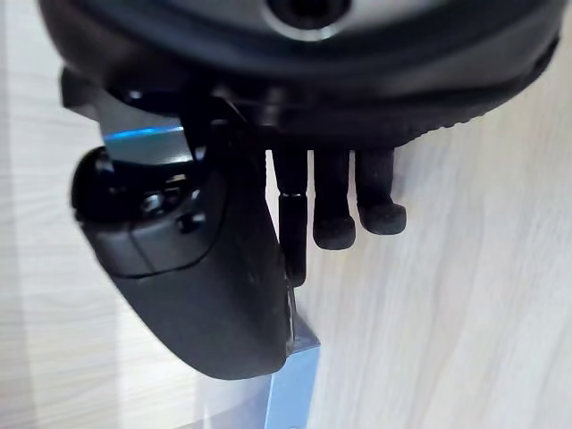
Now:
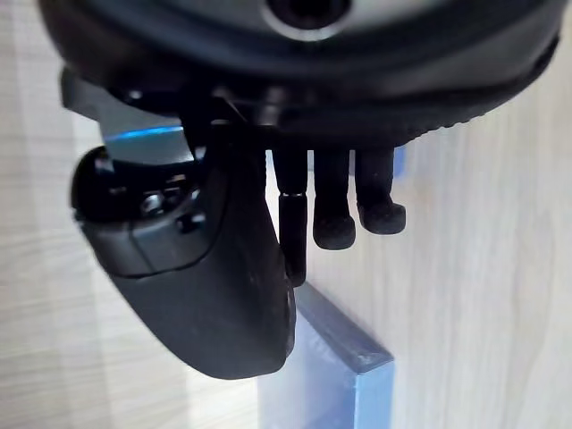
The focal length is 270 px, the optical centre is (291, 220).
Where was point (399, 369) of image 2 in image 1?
[323, 355]
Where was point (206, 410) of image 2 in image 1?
[139, 380]
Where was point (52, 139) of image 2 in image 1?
out of view
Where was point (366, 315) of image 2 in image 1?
[302, 297]
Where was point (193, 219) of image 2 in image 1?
on the gripper
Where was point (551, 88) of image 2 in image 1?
hidden
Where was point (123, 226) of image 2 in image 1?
on the gripper
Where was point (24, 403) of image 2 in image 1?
out of view
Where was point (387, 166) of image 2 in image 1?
on the gripper
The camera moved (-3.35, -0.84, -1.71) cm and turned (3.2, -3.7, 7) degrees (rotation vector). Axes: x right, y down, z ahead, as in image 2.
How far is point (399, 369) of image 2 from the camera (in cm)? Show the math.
Same point in image 1: (323, 355)
Lens distortion: small
Corrected for the turn = (323, 355) rotated by (-3.2, 3.7, -7) degrees = (360, 370)
Disparity in x = 360 - 399 = -39 px
Pixels from centre = 360 - 291 = 69 px
Depth = (focal length * move right - pixels from centre * move ahead) / disparity = (270 * (-3.35) - 69 * (-1.71)) / (-39) = (-904.5 - (-117.99)) / (-39) = -786.51 / (-39) = 20.2 cm
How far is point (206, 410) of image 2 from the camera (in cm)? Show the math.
Same point in image 1: (139, 380)
Lens distortion: small
Corrected for the turn = (139, 380) rotated by (-3.2, 3.7, -7) degrees = (177, 412)
Disparity in x = 177 - 206 = -29 px
Pixels from centre = 177 - 291 = -114 px
Depth = (focal length * move right - pixels from centre * move ahead) / disparity = (270 * (-3.35) - (-114) * (-1.71)) / (-29) = (-904.5 - 194.94) / (-29) = -1099.44 / (-29) = 37.9 cm
